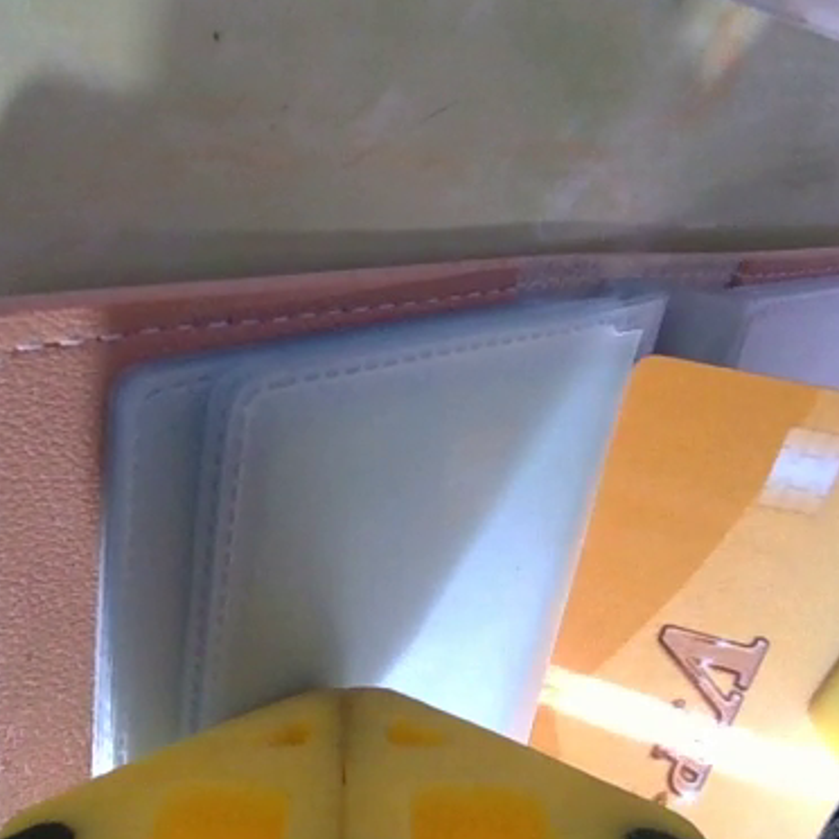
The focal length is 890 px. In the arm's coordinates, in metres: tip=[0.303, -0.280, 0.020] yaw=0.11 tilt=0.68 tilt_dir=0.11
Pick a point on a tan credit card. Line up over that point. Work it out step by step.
Tan credit card: at (776, 522)
Going straight down, the gripper lands at: (344, 680)
Error right in the image ≈ 0.057 m
Error up in the image ≈ 0.005 m
Image right, in the arm's axes = (cos(yaw), sin(yaw)) = (cos(0.11), sin(0.11)) = (0.994, 0.110)
Image up, in the arm's axes = (-sin(yaw), cos(yaw)) = (-0.110, 0.994)
Move = error right × image right + error up × image up = 0.057 × (0.994, 0.110) + 0.005 × (-0.110, 0.994) = (0.056, 0.011) m
New position = tip + move = (0.303, -0.280) + (0.056, 0.011) = (0.359, -0.269) m
Length of the move = √(0.056² + 0.011²) = 0.057 m
Lined up already (within 0.02 m)? 0.057 ≥ 0.02, so no
